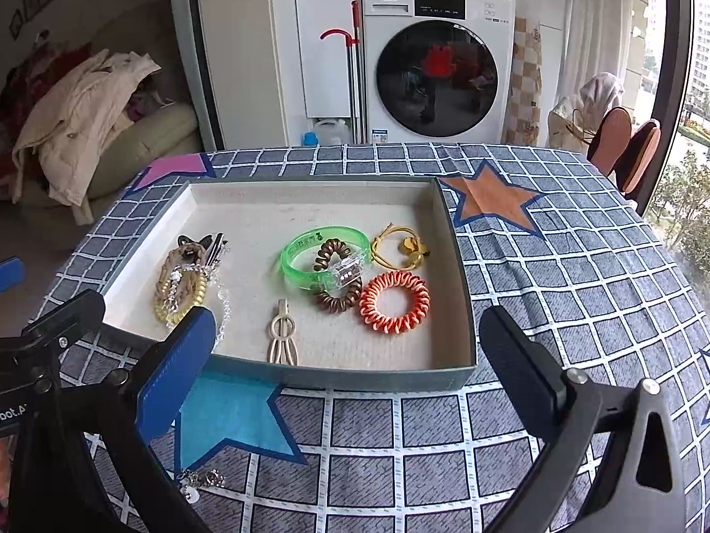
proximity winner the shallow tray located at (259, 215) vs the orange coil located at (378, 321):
orange coil
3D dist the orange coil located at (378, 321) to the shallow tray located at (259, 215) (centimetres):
18.7
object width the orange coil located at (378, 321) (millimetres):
54
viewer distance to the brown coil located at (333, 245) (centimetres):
25.1
